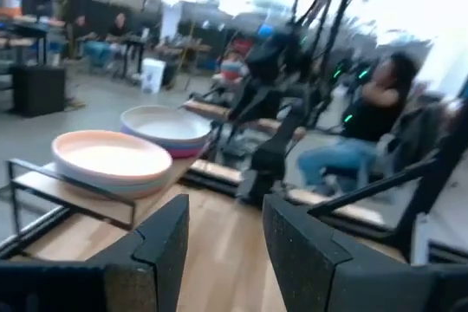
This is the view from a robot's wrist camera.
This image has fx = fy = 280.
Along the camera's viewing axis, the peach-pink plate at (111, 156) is 49.3 cm out.
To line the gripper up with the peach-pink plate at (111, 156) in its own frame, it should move 17.6 cm left and 10.9 cm down.
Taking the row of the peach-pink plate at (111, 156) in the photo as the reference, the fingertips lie below it.
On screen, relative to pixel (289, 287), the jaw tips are higher.
